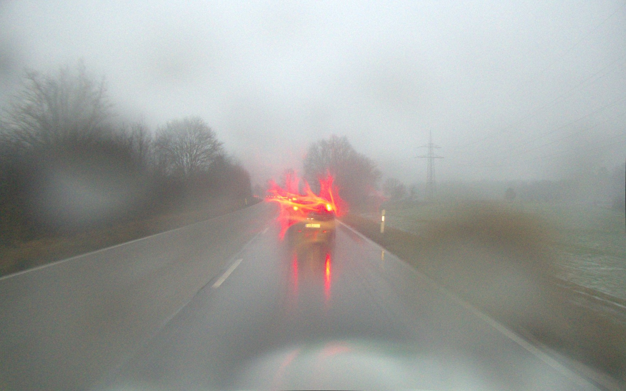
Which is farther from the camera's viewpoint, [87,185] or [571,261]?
[571,261]

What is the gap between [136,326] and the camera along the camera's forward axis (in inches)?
241

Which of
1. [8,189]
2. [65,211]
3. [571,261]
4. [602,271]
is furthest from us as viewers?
[571,261]

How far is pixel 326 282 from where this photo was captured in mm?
17413

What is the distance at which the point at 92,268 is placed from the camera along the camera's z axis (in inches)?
424

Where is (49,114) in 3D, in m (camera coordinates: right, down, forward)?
(-13.81, -3.82, 27.04)

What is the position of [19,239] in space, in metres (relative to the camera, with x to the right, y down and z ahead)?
(-10.52, 1.58, 18.56)

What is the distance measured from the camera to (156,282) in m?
9.15

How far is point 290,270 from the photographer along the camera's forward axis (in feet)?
57.0

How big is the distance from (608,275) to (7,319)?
30.2 meters

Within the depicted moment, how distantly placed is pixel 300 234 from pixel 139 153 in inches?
1230

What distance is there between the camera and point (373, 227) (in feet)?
68.5

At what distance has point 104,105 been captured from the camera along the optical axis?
98.1 ft

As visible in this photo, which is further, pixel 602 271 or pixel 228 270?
pixel 602 271

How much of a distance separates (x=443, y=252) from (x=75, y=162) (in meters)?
21.3

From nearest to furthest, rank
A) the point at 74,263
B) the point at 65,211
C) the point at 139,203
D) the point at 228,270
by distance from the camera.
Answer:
1. the point at 228,270
2. the point at 74,263
3. the point at 65,211
4. the point at 139,203

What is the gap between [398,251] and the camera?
1484cm

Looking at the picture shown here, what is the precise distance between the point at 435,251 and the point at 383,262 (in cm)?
656

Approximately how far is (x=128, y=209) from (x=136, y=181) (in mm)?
6909

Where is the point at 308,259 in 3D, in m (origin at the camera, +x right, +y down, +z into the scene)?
(-0.32, 2.12, 17.40)

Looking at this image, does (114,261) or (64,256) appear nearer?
(114,261)

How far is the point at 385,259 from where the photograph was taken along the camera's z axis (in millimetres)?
20745

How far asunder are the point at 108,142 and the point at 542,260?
28.6 meters
